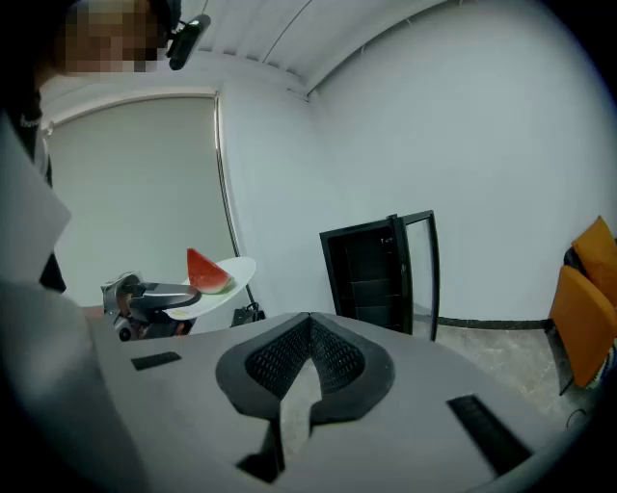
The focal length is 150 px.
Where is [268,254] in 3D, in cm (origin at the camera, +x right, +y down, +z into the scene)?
(-27.9, 6.9, 95.2)

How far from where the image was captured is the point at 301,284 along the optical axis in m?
1.084

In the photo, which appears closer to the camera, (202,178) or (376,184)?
(202,178)

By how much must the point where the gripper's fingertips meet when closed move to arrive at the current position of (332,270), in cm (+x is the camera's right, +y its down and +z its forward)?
(12.3, 8.2, 64.4)

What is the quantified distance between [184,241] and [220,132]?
2.909 feet

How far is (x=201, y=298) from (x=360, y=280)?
92.3 cm

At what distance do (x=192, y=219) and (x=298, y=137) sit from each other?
3.715 feet

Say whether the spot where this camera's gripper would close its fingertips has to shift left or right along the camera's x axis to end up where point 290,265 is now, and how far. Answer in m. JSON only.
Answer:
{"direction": "left", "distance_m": 0.134}

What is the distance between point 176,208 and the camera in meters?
0.769

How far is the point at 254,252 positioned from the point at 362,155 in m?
1.188

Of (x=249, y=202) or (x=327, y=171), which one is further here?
(x=327, y=171)

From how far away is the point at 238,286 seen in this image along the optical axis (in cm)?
18.4

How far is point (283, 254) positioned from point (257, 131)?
994 mm

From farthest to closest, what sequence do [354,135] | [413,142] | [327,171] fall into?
1. [327,171]
2. [354,135]
3. [413,142]

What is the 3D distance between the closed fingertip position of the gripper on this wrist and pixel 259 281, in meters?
0.874

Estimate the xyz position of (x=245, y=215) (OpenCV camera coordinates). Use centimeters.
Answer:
(-41.3, -18.7, 87.3)

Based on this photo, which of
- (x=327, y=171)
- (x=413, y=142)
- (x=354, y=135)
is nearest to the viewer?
(x=413, y=142)

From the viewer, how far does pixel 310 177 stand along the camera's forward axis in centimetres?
121.7

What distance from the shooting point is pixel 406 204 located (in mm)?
993

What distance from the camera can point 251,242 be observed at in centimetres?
88.6

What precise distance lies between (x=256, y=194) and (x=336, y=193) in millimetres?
813

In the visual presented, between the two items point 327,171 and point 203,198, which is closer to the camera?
point 203,198

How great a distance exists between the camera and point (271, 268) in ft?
3.131

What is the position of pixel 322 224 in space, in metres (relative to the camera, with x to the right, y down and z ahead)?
(0.108, -0.172, 1.256)

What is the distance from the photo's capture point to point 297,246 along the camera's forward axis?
1089 millimetres

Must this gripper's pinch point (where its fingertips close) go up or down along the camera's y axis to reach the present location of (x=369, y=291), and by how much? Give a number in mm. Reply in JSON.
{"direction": "down", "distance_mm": 264}

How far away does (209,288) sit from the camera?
0.572 feet
